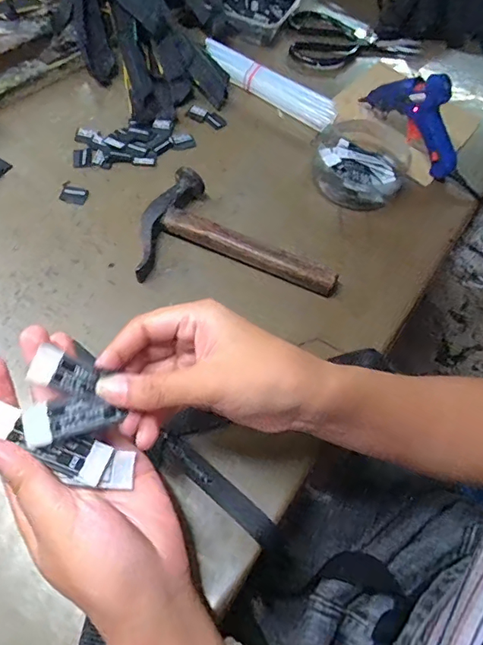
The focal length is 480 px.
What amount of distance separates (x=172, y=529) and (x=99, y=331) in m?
0.189

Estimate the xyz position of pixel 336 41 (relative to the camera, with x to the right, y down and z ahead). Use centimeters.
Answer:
(13.2, -38.9, 62.5)

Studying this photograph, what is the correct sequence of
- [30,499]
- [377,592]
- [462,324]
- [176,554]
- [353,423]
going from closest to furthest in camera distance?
[30,499] → [176,554] → [353,423] → [377,592] → [462,324]

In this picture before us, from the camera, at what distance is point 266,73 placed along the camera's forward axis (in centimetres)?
54.2

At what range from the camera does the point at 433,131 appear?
496mm

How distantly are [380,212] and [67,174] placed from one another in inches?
12.73

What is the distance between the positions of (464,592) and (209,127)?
1.575ft

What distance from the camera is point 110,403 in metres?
0.258

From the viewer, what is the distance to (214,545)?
345 mm

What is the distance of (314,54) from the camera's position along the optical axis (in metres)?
0.605

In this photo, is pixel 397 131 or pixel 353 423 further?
pixel 397 131

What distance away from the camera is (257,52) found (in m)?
0.619

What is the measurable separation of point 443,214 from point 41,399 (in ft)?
1.401

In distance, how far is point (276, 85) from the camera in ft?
1.774

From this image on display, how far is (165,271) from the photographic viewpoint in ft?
1.431

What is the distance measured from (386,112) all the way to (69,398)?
468mm

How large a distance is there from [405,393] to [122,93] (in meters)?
0.457

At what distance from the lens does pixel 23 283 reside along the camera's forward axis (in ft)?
1.365

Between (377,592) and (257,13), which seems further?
(257,13)

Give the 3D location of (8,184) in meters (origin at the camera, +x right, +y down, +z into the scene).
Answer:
(-0.231, -0.137, 0.467)

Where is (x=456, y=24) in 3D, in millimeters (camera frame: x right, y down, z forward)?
(386, -536, 806)

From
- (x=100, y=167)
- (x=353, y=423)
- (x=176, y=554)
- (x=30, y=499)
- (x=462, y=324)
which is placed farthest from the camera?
(x=462, y=324)
